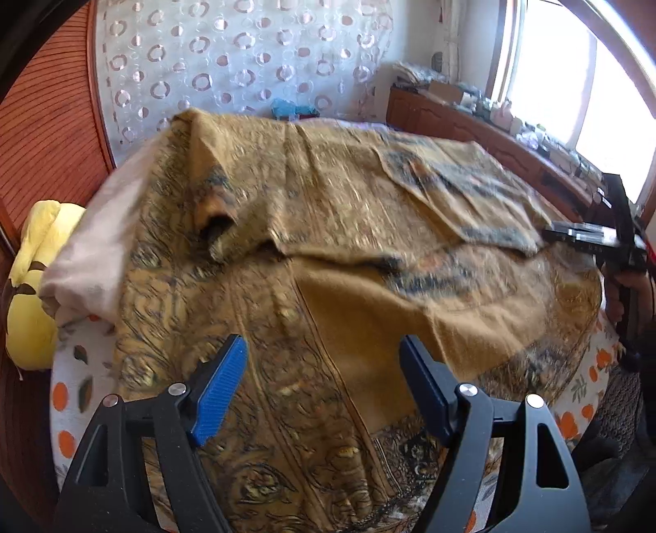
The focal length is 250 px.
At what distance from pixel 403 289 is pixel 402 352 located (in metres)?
0.060

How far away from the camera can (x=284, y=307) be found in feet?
0.447

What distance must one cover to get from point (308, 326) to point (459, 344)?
85mm

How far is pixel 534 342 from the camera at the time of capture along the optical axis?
0.426ft

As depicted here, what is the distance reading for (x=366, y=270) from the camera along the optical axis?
6.30 inches

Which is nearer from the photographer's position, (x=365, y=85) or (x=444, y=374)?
(x=444, y=374)

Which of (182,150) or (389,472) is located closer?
(389,472)

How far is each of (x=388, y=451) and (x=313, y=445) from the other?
3.5cm

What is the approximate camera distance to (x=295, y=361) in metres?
0.121

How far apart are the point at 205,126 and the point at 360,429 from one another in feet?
0.885

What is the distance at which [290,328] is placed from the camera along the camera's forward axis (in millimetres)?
130

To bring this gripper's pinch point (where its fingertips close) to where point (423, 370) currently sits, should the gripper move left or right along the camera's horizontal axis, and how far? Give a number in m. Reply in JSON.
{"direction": "right", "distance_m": 0.037}

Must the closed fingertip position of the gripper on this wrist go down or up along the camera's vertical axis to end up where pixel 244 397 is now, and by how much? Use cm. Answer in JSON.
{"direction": "down", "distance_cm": 2.5}

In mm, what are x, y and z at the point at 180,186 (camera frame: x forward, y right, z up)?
(175, -116, 72)

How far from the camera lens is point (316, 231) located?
17.7 cm

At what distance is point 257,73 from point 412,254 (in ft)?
6.472

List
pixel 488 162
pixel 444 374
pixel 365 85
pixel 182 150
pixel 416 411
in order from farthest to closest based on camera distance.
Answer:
1. pixel 365 85
2. pixel 488 162
3. pixel 182 150
4. pixel 416 411
5. pixel 444 374

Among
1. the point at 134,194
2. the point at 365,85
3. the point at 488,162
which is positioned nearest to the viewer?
the point at 134,194

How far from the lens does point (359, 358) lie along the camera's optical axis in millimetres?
123

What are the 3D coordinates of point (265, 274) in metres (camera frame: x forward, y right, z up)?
(0.149, -0.034, 0.001)

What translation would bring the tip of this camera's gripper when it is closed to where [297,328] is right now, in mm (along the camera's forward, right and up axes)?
(0, -13, 7)

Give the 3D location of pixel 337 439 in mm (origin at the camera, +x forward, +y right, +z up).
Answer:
(99, 7, -76)

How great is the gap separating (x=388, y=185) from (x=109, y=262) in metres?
0.248

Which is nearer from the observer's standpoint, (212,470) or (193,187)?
(212,470)

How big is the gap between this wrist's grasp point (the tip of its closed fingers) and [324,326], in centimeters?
0.8

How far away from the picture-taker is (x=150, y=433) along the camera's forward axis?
0.055 m

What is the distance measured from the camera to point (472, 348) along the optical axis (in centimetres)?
12.3
